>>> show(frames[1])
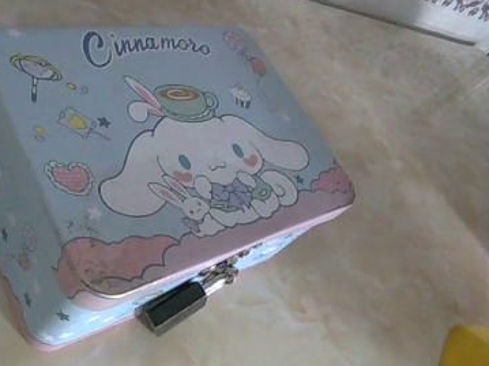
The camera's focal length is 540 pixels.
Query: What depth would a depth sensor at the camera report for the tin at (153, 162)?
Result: 23 centimetres
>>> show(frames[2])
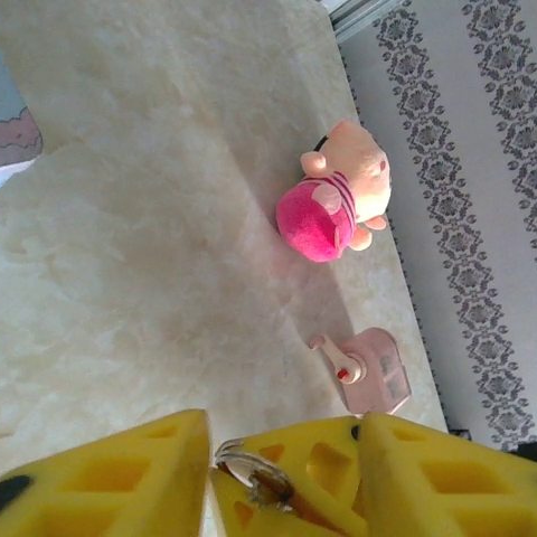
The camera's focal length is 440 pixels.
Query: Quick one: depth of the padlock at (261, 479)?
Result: 11 centimetres
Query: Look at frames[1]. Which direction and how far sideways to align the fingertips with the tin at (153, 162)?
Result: Left: 1 centimetre
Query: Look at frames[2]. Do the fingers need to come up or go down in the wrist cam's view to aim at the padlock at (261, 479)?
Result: Down
